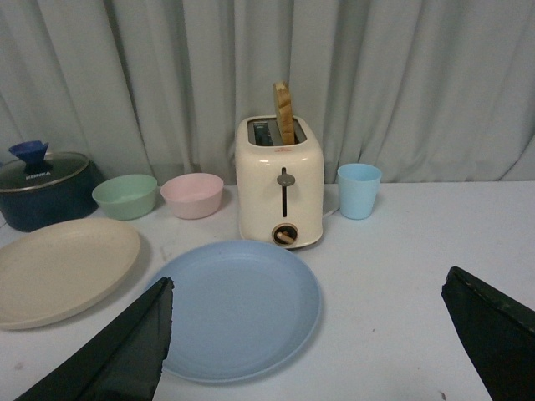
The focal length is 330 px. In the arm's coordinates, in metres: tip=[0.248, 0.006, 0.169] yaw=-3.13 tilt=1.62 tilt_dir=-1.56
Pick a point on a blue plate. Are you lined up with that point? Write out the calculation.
Blue plate: at (235, 308)
Going straight down, the gripper lands: below the image
Offset right in the image ≈ -0.057 m
Offset up in the image ≈ 0.235 m
Image right, in the arm's axes = (cos(yaw), sin(yaw)) = (cos(-3.13), sin(-3.13)) = (-1.000, -0.012)
Image up, in the arm's axes = (-sin(yaw), cos(yaw)) = (0.012, -1.000)
Move = offset right * image right + offset up * image up = -0.057 * (-1.000, -0.012) + 0.235 * (0.012, -1.000) = (0.060, -0.234) m
Goal = tip + move = (0.248, 0.006) + (0.060, -0.234) = (0.308, -0.228) m
Length of the move = sqrt(0.060^2 + (-0.234)^2) = 0.242 m
Lined up (within 0.02 m)? 0.242 >= 0.02, so no
